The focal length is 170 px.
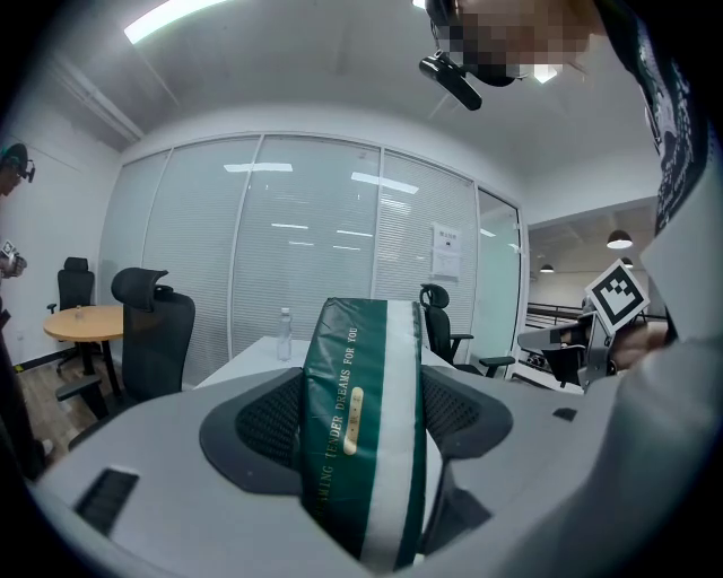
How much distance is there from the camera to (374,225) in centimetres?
129.5

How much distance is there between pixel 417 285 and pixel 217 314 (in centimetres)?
162.3

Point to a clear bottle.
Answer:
(284, 335)

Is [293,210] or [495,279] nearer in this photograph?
[293,210]

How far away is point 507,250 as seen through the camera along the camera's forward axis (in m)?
1.648

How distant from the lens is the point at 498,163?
1589 mm

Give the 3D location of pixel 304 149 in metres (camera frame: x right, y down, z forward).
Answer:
(-0.463, -1.179, 1.179)

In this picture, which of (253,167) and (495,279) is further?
(495,279)

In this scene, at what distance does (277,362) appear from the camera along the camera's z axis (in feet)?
2.068

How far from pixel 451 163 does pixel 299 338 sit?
2243mm

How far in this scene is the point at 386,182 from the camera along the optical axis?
4.300 feet

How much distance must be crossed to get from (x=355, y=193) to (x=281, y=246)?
710 mm

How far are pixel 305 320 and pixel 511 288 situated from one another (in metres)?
2.322

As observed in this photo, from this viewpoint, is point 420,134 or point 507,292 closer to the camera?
point 420,134

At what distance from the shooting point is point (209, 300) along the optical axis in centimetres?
106.8

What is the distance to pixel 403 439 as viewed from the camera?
62mm

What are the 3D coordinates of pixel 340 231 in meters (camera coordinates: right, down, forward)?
(-0.138, -0.420, 1.247)

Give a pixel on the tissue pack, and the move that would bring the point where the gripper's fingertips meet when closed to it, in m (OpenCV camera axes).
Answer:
(362, 419), offset (-0.006, 0.012, -0.039)

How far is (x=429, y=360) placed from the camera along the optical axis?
0.780 meters
